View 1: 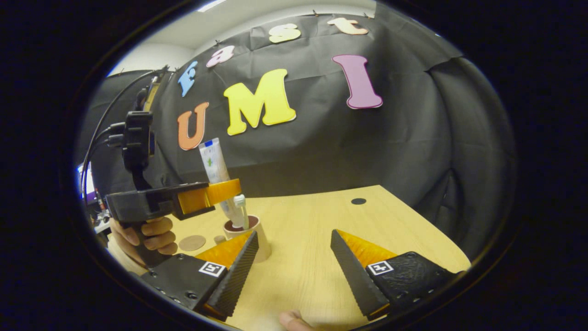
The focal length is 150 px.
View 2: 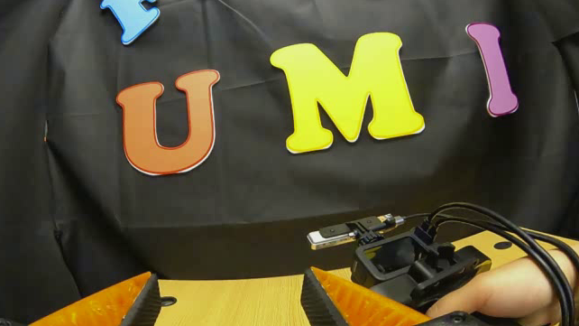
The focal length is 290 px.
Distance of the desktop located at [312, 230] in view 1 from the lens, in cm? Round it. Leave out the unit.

35

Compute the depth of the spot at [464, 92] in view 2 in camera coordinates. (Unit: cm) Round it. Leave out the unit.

65

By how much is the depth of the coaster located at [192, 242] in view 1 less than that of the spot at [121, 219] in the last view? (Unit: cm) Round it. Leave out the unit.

32

